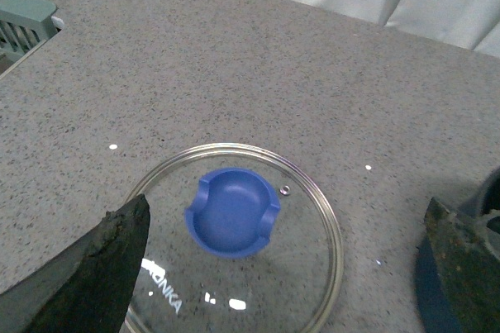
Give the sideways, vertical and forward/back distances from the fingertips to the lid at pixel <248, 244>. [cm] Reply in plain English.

1.4 centimeters left, 7.9 centimeters down and 6.1 centimeters forward to reach the lid at pixel <248, 244>.

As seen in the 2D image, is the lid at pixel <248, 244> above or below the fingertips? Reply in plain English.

The lid at pixel <248, 244> appears below the fingertips in the 2D image.

